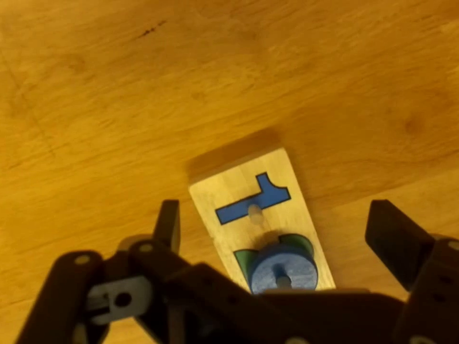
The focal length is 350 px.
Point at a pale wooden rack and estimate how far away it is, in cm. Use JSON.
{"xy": [298, 215], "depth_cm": 19.0}
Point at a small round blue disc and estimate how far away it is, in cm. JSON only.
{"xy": [291, 264], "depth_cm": 18.6}
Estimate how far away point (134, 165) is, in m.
0.189
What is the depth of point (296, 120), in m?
0.183
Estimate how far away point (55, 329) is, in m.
0.079
